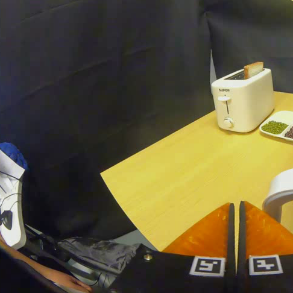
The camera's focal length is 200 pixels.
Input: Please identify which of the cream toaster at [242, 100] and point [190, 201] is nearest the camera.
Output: Point [190, 201].
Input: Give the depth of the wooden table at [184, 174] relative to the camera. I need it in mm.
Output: 447 mm.
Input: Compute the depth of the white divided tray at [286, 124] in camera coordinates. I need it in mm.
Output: 426 mm.
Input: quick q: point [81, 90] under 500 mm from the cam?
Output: Nope.
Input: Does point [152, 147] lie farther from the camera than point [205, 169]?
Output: Yep.
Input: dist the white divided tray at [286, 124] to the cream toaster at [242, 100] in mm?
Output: 152 mm.
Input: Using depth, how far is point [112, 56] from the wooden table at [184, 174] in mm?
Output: 636 mm.
